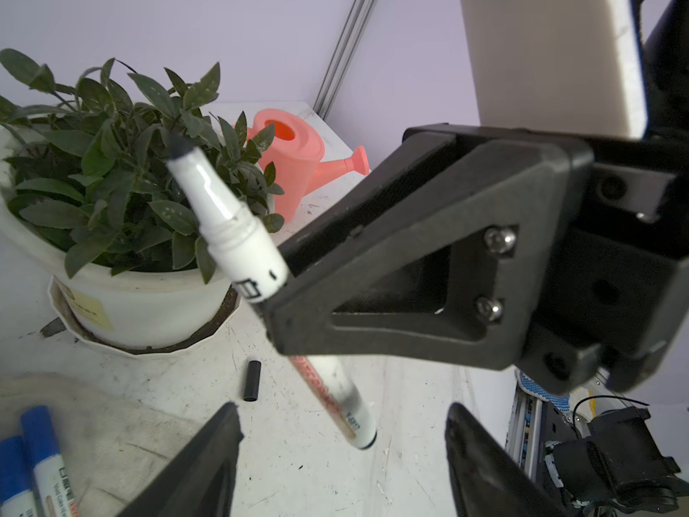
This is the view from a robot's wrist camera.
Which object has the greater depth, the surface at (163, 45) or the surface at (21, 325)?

The surface at (163, 45) is farther.

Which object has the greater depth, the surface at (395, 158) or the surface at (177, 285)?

The surface at (177, 285) is farther.

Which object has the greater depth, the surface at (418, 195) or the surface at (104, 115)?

The surface at (104, 115) is farther.

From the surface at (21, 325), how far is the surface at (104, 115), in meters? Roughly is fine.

Roughly 0.20 metres.

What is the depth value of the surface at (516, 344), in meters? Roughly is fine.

It's about 0.09 metres away.

